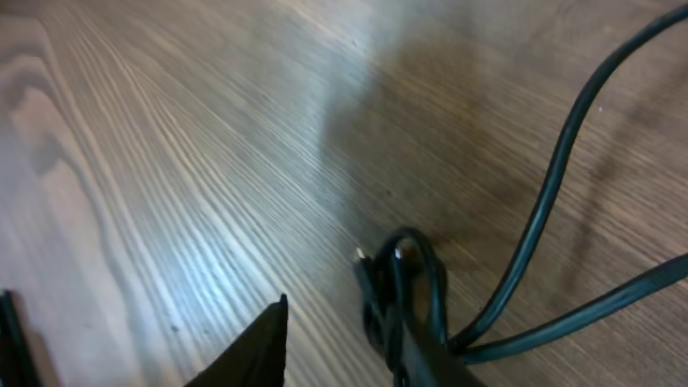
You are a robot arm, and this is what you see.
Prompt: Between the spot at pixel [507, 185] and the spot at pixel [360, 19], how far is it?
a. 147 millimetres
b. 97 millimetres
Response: a

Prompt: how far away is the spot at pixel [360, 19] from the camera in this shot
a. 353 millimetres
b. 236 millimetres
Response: b

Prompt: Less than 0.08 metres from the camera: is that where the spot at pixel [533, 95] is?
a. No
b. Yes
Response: a

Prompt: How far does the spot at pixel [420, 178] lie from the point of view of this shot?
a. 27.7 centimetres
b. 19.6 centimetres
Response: b

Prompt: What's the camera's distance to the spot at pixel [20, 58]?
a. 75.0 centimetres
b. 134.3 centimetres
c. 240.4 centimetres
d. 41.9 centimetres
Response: d

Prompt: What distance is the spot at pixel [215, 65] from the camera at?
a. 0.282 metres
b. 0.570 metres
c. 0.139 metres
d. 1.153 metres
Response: a

